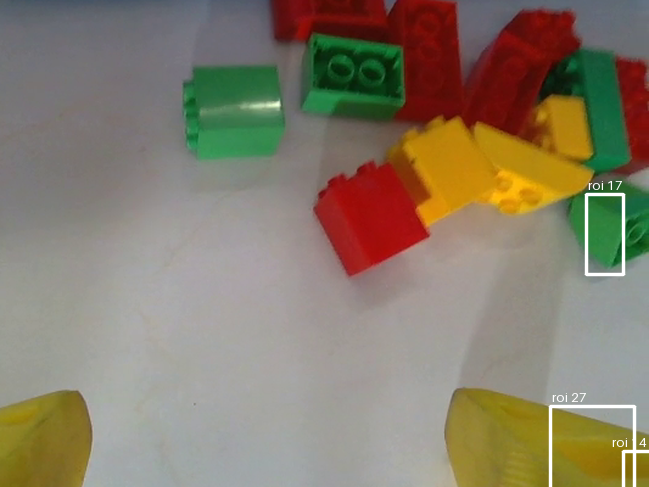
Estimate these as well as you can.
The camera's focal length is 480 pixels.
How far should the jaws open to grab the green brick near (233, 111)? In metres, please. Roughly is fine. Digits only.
0.04
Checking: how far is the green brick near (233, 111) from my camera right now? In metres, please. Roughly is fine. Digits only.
0.21
